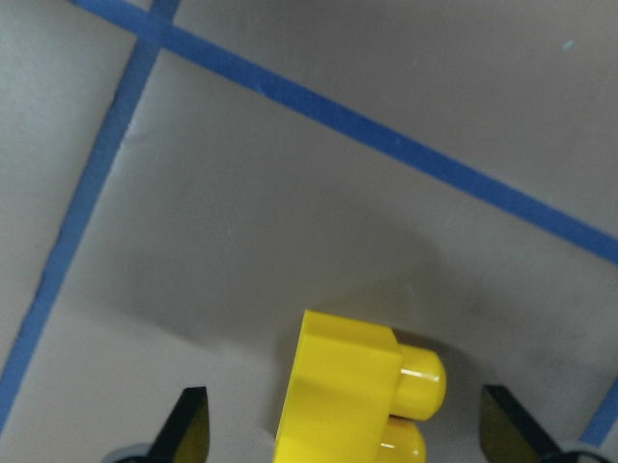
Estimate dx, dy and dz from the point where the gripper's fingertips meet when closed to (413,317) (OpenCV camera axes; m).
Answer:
(0.031, -0.022, 0.028)

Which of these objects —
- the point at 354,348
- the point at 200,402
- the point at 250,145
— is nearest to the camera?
the point at 200,402

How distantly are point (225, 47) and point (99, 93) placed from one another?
2.09 inches

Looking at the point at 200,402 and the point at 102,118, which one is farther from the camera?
the point at 102,118

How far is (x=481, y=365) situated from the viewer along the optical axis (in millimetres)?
191

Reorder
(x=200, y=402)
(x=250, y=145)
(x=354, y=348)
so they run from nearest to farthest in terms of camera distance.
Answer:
(x=200, y=402)
(x=354, y=348)
(x=250, y=145)

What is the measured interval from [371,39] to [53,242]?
0.502ft

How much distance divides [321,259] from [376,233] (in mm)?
25

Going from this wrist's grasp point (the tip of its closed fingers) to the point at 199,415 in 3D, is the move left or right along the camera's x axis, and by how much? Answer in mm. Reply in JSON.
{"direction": "left", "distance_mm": 46}

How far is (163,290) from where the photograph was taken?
18.8 cm

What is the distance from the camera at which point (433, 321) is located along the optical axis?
18.9 cm

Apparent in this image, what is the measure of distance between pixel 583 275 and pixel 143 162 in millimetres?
187

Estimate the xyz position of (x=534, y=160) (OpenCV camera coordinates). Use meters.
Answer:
(0.089, -0.028, 0.179)

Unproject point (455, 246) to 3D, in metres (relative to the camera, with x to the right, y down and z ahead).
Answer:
(0.059, 0.007, 0.184)

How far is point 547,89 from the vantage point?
17.5cm

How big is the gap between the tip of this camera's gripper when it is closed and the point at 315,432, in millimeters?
19

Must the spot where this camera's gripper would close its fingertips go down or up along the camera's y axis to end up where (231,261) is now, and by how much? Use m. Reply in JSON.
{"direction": "up", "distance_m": 0.045}

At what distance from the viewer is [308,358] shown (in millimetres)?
159

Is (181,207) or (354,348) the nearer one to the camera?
(354,348)

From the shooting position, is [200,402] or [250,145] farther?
[250,145]

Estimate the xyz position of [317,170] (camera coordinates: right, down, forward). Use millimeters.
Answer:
(2, -24, 180)

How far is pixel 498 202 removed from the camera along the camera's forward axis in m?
0.181

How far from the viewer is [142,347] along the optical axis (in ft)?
0.629

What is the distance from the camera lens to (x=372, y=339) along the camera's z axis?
0.169m

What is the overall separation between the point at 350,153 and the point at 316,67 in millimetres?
36

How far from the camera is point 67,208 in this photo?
18.3 centimetres

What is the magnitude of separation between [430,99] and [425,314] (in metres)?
0.088
